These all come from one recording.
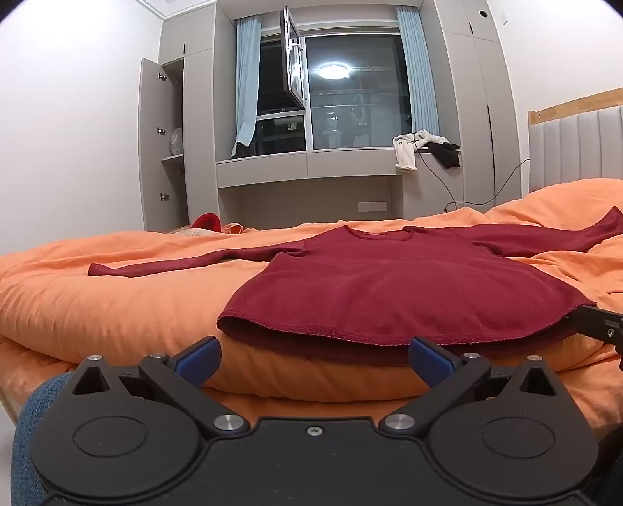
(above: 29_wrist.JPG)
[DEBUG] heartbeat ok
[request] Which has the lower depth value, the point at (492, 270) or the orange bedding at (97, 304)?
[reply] The orange bedding at (97, 304)
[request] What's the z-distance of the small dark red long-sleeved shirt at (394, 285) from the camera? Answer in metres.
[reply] Approx. 0.32 meters
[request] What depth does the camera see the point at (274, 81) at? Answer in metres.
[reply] Approx. 2.36 meters
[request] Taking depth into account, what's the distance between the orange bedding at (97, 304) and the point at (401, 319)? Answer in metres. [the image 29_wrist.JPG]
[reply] Approx. 0.33 meters
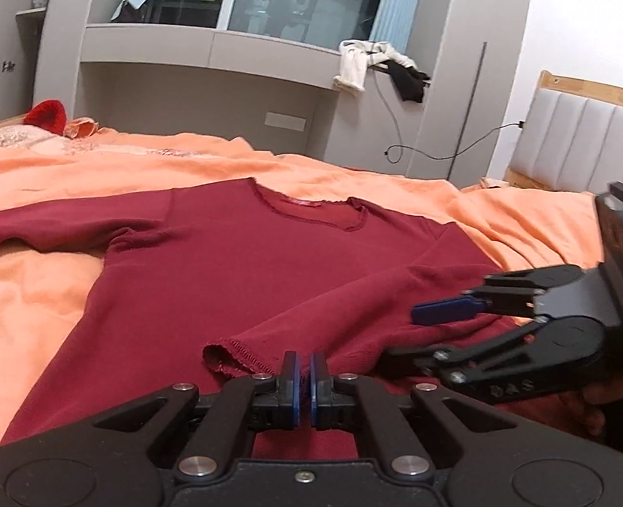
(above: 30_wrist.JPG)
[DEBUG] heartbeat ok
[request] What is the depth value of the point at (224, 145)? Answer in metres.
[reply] Approx. 1.15 meters
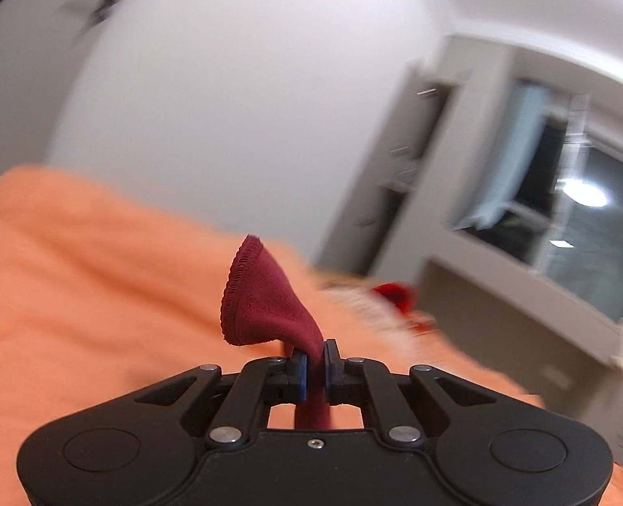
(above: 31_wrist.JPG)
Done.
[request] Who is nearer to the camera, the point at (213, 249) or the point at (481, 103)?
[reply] The point at (213, 249)
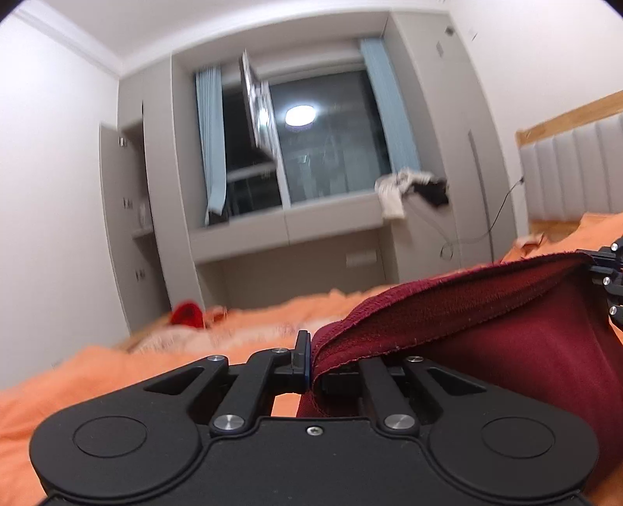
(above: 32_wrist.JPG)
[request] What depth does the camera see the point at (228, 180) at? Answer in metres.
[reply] Approx. 2.45 meters
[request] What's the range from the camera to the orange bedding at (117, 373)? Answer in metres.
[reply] Approx. 0.53 meters
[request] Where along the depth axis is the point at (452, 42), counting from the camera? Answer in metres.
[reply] Approx. 1.59 meters
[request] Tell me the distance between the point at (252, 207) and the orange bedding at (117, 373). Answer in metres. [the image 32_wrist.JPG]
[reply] Approx. 2.22 meters
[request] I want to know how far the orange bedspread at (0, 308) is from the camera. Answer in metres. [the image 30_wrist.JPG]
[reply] Approx. 0.17 meters
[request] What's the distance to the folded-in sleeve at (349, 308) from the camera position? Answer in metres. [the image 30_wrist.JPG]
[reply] Approx. 0.25 meters
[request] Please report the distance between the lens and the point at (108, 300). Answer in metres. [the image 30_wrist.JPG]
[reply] Approx. 0.19 meters
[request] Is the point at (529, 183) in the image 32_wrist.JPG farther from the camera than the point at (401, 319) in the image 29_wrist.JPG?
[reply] Yes
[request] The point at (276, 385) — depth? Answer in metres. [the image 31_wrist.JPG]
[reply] Approx. 0.09 meters
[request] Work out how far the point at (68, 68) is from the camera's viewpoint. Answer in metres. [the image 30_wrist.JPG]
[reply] Approx. 1.35 meters
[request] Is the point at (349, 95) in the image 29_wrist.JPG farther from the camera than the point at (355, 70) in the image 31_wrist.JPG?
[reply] Yes
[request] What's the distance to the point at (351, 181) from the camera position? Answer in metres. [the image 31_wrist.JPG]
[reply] Approx. 1.88 meters
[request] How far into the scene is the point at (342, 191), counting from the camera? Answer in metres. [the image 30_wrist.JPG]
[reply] Approx. 0.62 meters
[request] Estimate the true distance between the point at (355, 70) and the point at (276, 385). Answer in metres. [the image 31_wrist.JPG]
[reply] Approx. 1.81 meters
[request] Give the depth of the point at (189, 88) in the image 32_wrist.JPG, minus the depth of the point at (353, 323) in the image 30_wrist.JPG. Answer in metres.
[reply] 1.76 meters
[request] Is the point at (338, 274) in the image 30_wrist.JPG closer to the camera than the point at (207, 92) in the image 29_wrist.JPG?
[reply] Yes
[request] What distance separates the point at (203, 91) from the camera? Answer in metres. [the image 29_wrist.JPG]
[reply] Approx. 1.84 meters
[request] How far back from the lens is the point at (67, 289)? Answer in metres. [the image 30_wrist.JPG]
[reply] Approx. 0.21 meters
